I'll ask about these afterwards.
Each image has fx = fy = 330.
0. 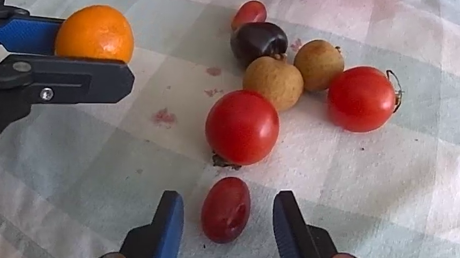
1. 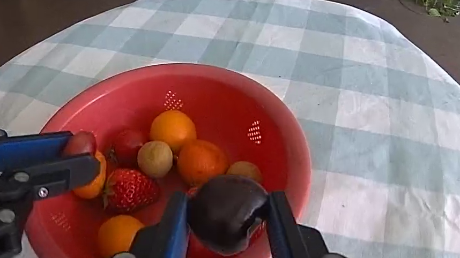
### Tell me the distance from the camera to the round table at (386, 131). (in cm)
The camera sees the round table at (386, 131) at a depth of 28.1 cm.

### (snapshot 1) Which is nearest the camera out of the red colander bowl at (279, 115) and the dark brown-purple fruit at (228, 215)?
Between the dark brown-purple fruit at (228, 215) and the red colander bowl at (279, 115), the nearer to the camera turns out to be the dark brown-purple fruit.

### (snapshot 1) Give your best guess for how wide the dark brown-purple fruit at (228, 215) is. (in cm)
The dark brown-purple fruit at (228, 215) measures 2.6 cm across.

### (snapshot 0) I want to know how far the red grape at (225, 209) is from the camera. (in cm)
The depth at the red grape at (225, 209) is 12.3 cm.

